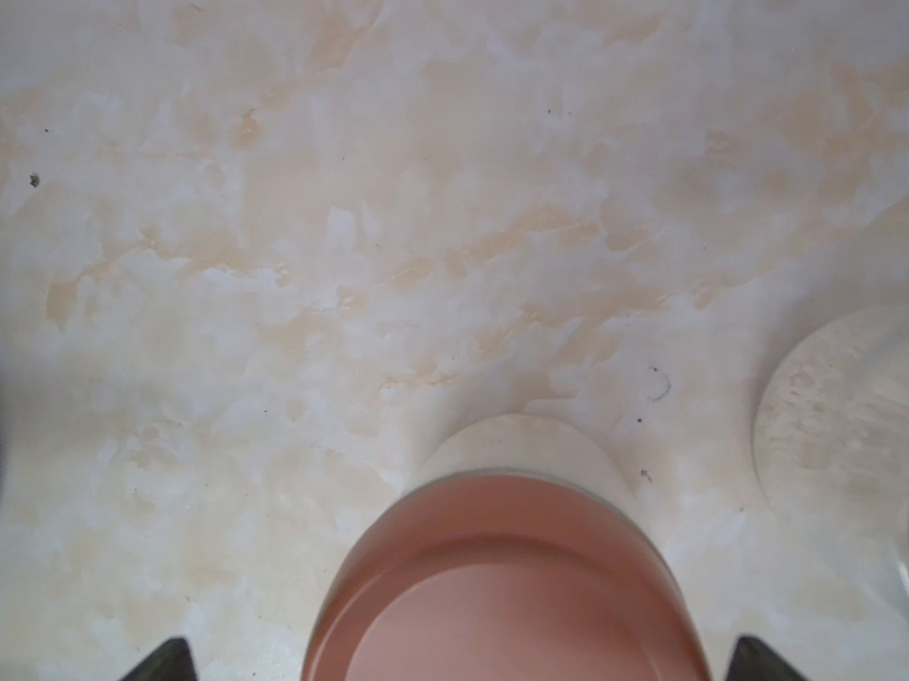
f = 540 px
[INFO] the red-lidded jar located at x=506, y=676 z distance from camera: 0.099m.
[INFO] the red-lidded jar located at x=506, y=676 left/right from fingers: Right 0.008m.
